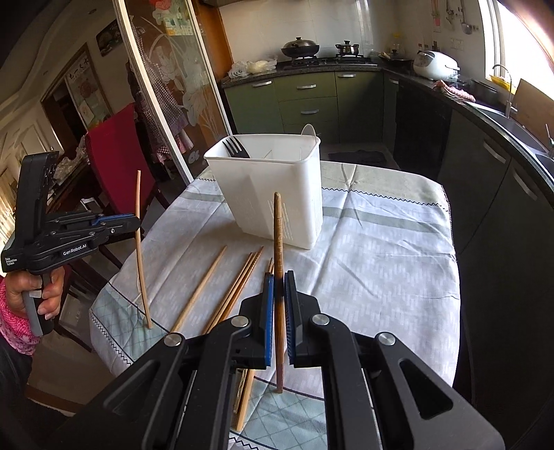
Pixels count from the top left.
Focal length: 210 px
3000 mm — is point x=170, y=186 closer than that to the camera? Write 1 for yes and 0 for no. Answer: 1
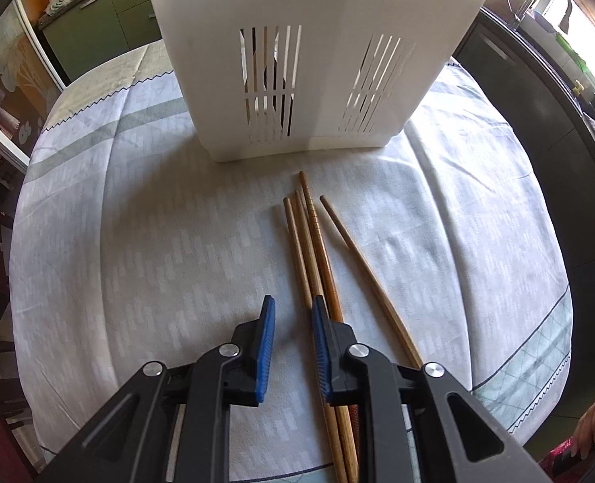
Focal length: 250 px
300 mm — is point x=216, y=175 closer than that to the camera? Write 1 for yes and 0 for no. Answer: 1
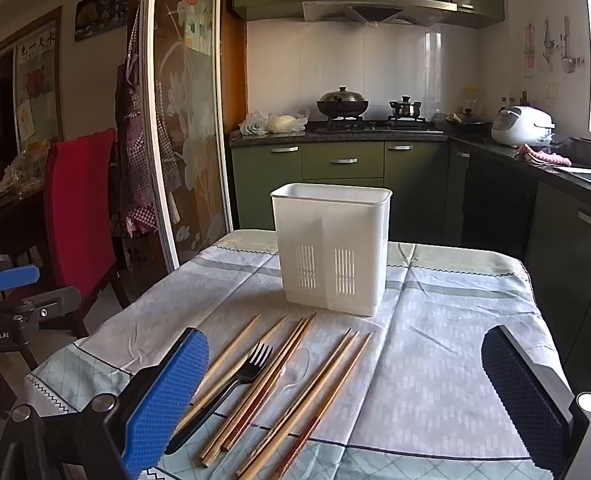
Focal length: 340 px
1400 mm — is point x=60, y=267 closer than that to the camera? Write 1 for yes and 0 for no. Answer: 1
